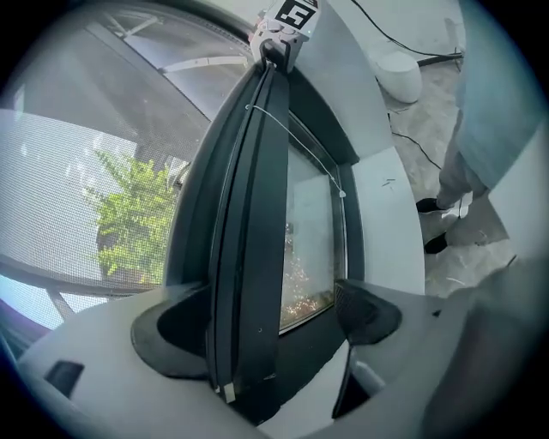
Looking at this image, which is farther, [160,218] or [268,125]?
[160,218]

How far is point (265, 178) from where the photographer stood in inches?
6.40

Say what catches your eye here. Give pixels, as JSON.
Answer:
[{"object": "bar", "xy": [250, 256]}, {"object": "thin pull cord", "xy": [298, 141]}]

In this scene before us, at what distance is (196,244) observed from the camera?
0.086 meters

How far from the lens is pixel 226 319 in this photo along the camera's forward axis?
0.085 meters

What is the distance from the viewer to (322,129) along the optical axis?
50.5cm

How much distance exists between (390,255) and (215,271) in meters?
0.694

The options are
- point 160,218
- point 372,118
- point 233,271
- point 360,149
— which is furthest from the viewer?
point 360,149

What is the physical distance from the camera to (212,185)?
0.100 m

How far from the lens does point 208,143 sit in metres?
0.101

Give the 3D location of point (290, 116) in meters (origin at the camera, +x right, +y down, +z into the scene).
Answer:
(0.060, -0.427, 0.454)

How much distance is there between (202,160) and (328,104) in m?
0.603

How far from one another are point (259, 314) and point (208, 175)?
0.158 m

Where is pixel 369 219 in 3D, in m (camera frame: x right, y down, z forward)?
(0.470, 0.004, 0.573)

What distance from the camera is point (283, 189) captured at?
19.2cm

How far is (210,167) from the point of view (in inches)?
3.94

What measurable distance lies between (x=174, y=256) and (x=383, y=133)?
87.7 cm

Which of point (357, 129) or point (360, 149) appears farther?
point (360, 149)
